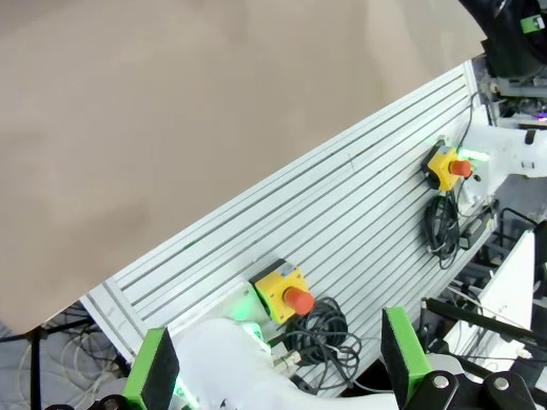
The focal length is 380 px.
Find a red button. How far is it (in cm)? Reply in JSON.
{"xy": [299, 299], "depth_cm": 59.2}
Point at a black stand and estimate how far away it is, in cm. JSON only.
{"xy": [35, 389], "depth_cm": 57.6}
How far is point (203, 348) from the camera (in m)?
0.56
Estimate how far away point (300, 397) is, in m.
0.44
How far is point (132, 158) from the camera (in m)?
0.37
